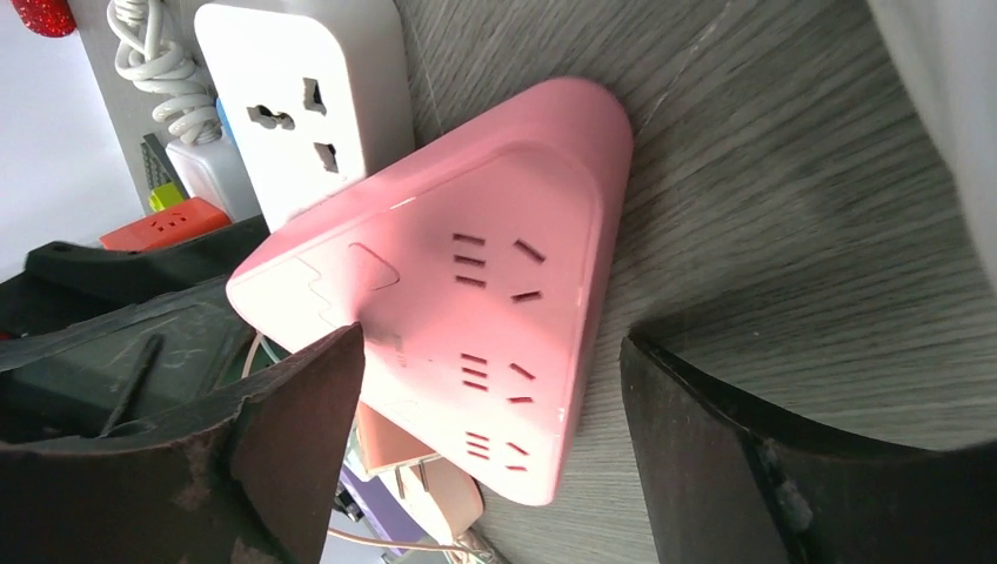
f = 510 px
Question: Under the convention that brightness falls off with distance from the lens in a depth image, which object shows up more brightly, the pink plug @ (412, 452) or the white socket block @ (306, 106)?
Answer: the white socket block

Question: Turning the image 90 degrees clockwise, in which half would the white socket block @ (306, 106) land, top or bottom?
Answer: top

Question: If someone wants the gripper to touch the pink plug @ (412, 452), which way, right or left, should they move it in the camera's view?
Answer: left

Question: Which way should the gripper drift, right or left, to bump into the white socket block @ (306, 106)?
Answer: left

